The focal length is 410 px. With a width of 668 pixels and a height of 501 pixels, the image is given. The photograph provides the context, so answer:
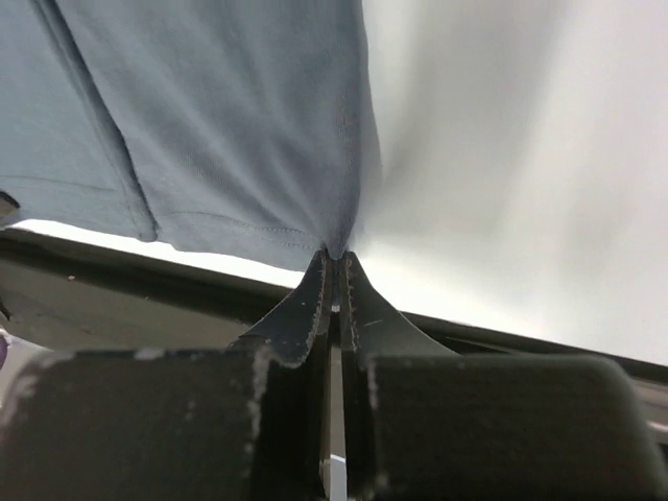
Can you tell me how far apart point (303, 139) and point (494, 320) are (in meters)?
0.117

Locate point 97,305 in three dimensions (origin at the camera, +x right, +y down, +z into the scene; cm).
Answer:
(-18.0, 4.5, 27.9)

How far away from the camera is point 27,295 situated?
0.294 meters

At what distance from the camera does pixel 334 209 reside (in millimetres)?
182

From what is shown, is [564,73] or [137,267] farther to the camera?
[137,267]

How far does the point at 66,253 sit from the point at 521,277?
0.299 m

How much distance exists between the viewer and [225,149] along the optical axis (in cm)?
18.7

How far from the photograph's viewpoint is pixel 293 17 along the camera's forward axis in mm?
138

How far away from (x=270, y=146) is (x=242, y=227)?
5.1 cm

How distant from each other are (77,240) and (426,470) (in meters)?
0.304

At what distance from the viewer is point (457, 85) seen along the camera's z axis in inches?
5.16

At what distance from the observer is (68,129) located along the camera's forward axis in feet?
0.710

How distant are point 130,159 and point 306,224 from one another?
0.110 metres

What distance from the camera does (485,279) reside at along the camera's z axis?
16.5cm

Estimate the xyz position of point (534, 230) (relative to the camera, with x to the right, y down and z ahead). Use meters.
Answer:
(0.071, -0.005, 0.147)

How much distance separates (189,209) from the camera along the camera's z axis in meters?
0.217

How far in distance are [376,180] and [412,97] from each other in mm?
35

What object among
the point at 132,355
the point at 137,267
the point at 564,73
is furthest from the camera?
the point at 137,267

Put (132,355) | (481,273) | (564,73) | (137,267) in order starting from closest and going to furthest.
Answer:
(132,355) → (564,73) → (481,273) → (137,267)

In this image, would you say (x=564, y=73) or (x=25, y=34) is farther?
(x=25, y=34)

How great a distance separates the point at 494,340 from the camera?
0.181m

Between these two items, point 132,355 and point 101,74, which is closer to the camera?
point 132,355

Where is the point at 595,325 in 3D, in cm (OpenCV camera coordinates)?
(10.2, 3.3, 15.8)
